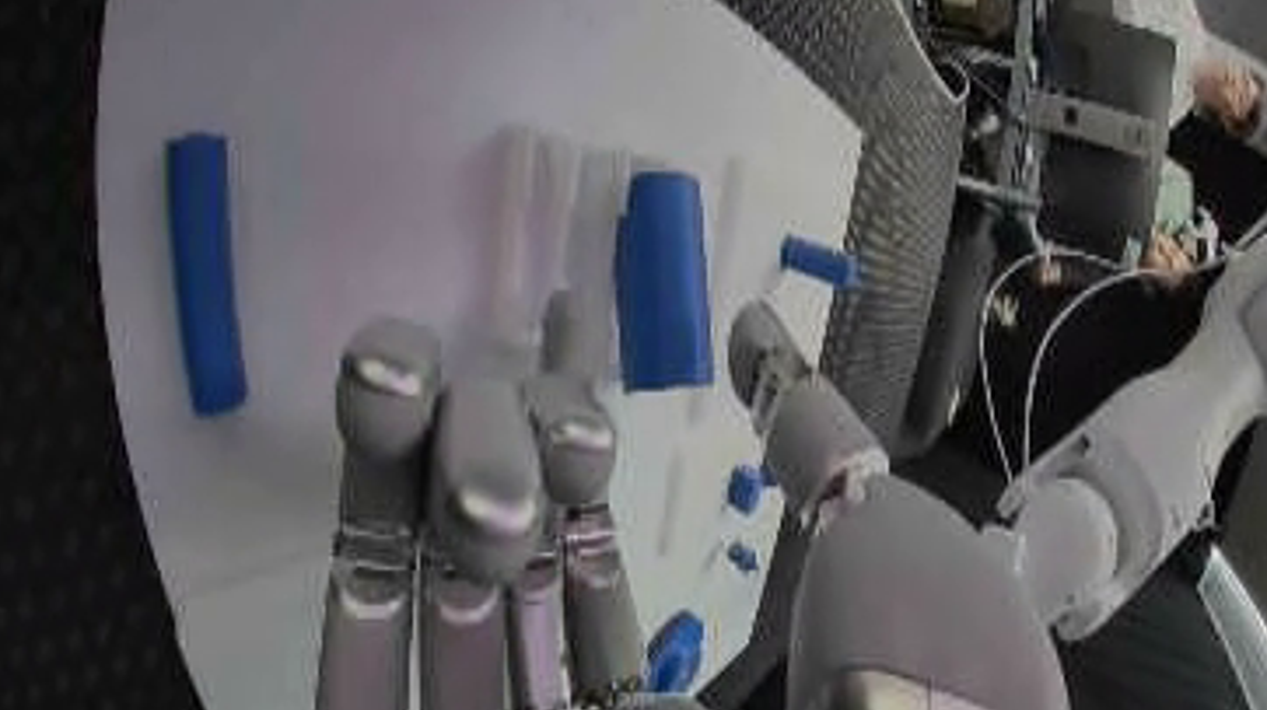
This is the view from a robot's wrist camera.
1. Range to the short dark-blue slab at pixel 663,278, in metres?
approximately 0.15 m
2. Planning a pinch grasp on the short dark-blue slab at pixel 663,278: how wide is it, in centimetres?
approximately 3 cm
